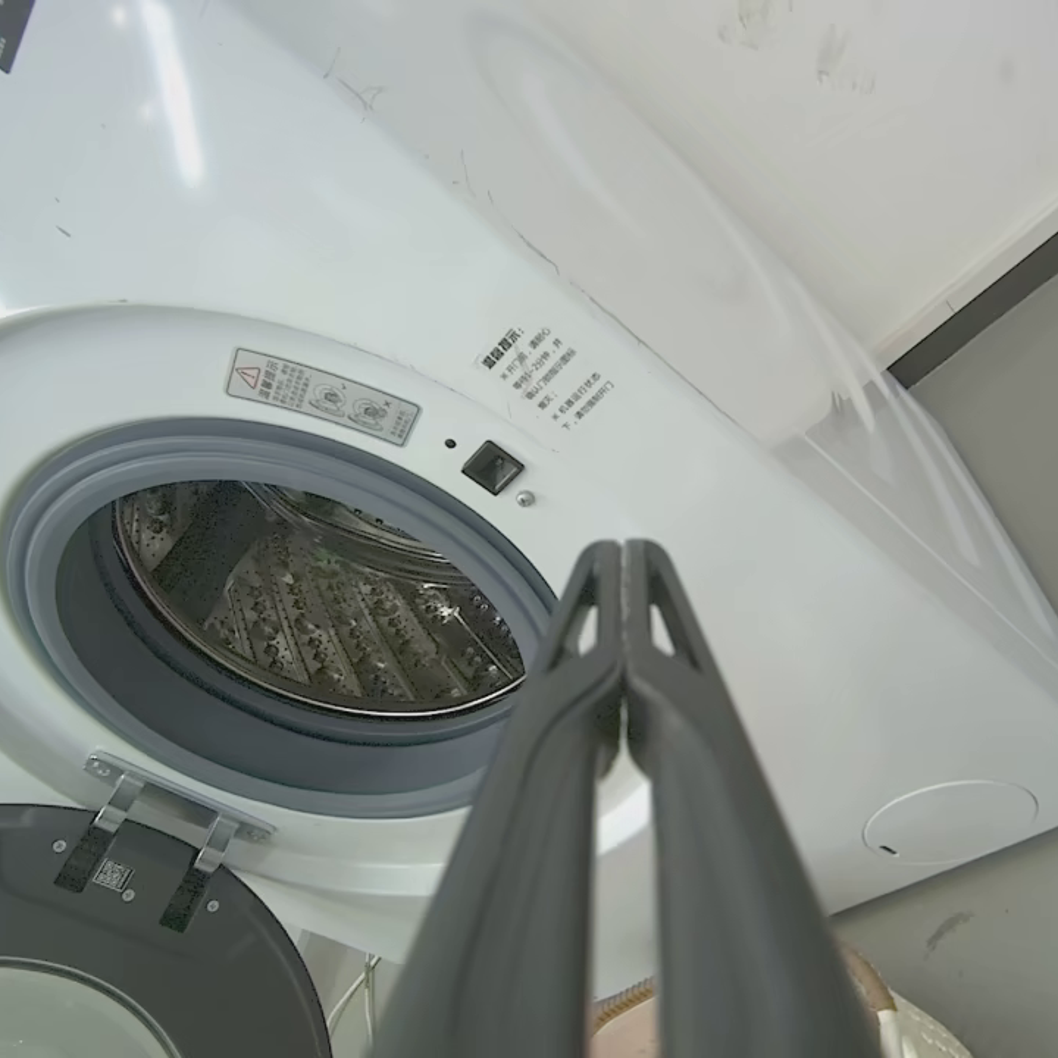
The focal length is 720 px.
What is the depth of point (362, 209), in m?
0.250
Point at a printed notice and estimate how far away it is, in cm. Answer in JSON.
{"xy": [268, 379], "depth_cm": 31.6}
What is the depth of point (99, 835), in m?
0.493
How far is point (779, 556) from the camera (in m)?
0.339
